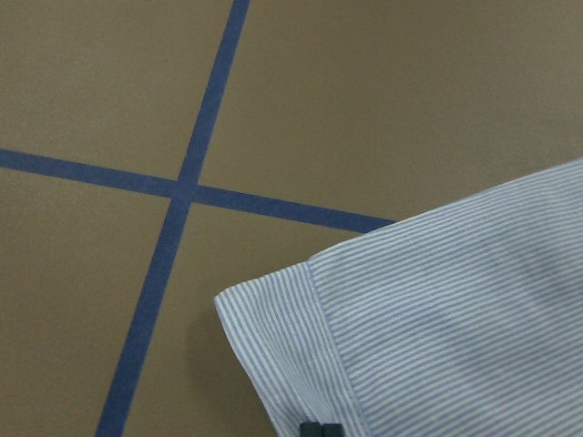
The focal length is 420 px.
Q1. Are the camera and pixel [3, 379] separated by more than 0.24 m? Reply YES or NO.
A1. NO.

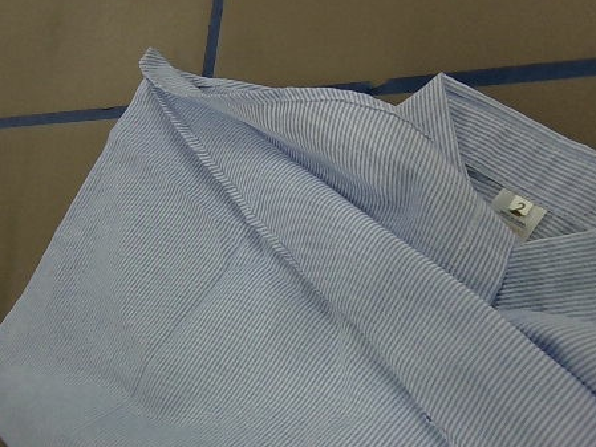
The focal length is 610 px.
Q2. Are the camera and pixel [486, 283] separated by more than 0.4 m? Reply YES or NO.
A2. NO.

